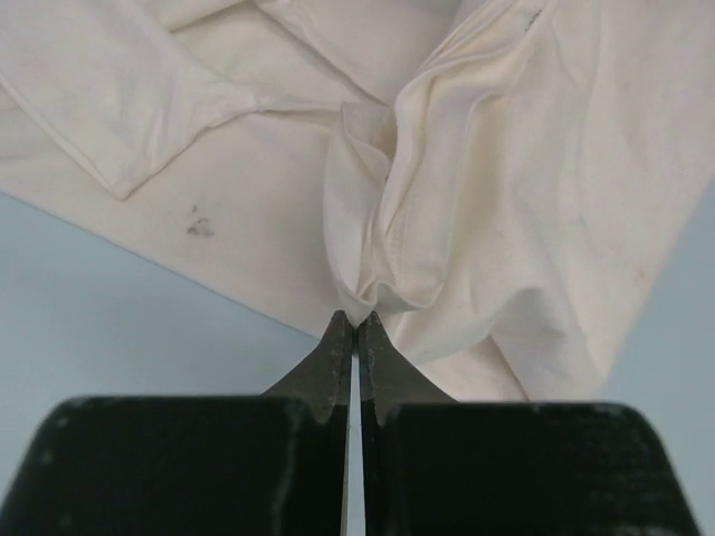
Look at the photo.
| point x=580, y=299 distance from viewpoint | 19.6 cm. |
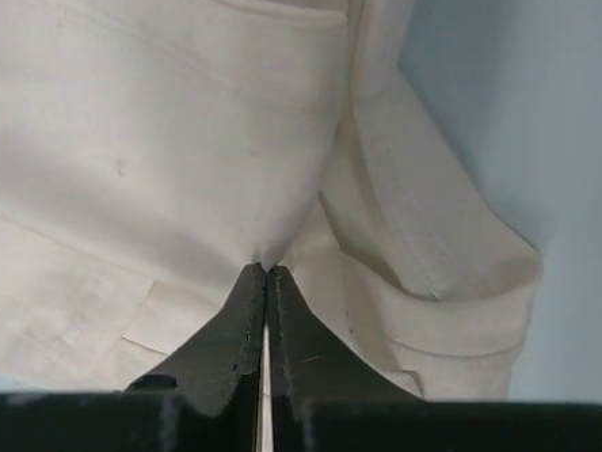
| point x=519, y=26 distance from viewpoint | 13.2 cm. |
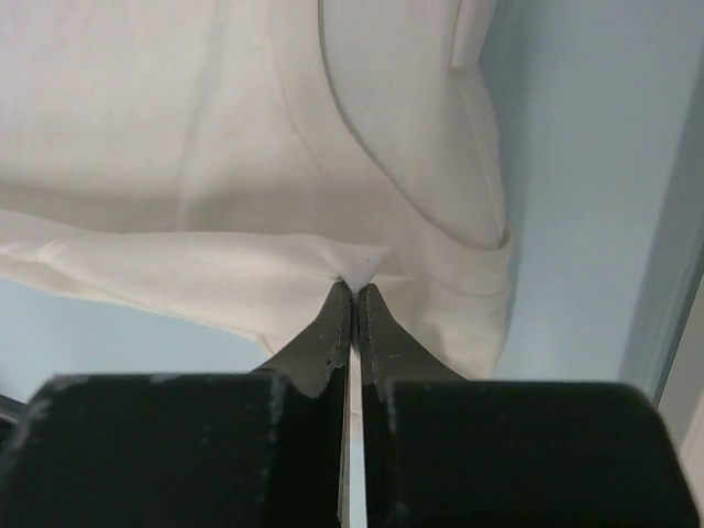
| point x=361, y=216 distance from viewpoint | 18.8 cm. |
